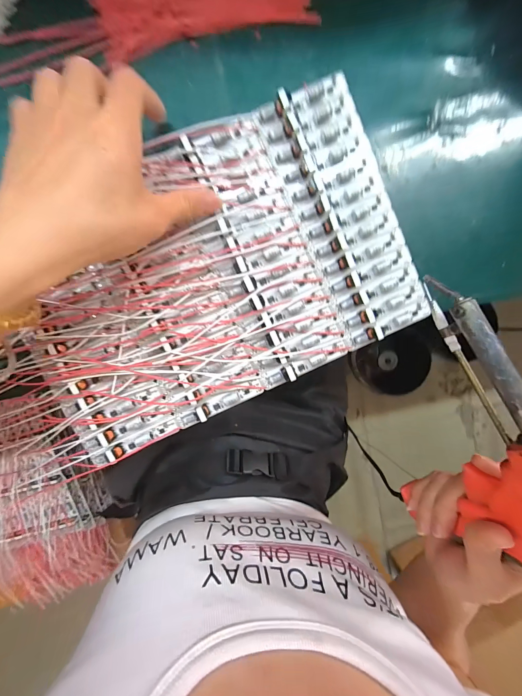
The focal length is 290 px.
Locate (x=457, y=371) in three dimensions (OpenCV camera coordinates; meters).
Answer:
(0.684, 0.082, 1.011)

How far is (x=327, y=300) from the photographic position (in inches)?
9.21

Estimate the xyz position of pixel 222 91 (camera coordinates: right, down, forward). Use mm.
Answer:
(-29, -191, 216)

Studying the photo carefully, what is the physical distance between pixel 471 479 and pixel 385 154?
0.804ft

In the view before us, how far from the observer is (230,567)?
0.211 metres

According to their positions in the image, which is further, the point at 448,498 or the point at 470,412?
the point at 470,412

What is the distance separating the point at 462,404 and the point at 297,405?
923 mm

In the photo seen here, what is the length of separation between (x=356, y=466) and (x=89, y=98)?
3.809 ft

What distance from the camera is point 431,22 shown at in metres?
0.219

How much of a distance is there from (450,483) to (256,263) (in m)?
0.223

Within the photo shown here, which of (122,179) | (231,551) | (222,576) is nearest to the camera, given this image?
(122,179)

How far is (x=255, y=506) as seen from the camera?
314 mm

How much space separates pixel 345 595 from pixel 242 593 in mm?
77

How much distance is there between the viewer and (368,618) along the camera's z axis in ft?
0.656

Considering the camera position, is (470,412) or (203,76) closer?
(203,76)

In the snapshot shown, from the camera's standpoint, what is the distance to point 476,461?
0.194 meters

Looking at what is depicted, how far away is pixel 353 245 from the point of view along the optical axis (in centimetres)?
23.1

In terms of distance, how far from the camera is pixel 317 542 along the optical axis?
0.245m

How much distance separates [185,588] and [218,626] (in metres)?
0.030

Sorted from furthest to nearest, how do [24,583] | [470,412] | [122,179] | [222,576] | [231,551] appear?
[470,412]
[24,583]
[231,551]
[222,576]
[122,179]

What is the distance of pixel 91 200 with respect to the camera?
0.144 meters

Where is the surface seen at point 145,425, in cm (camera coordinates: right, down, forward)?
(-9.3, 6.2, 23.4)

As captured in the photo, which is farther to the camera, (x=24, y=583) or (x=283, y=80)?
(x=24, y=583)
